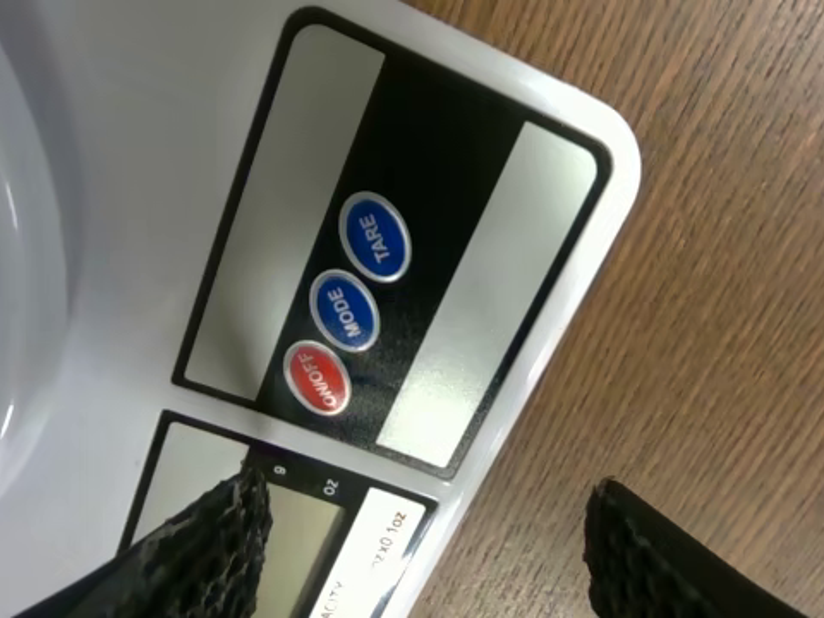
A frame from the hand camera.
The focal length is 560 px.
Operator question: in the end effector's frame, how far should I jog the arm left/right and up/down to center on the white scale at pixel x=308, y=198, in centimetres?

left 2.0 centimetres, up 4.8 centimetres

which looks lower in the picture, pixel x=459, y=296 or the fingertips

the fingertips

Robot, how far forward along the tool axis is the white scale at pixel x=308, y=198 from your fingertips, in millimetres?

19 millimetres

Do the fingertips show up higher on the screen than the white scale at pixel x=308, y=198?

no

